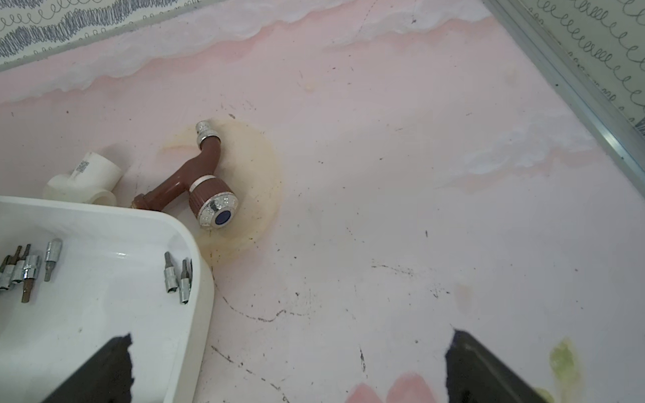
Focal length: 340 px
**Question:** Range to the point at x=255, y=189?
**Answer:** Measured from the camera, the point at x=255, y=189 is 31.7 centimetres away.

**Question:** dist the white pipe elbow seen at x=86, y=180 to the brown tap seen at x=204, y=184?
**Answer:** Measured in 3D, the distance from the white pipe elbow seen at x=86, y=180 to the brown tap seen at x=204, y=184 is 11.8 centimetres.

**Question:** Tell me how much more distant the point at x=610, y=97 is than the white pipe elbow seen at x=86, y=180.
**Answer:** From the viewpoint, the point at x=610, y=97 is farther than the white pipe elbow seen at x=86, y=180 by approximately 9.2 centimetres.

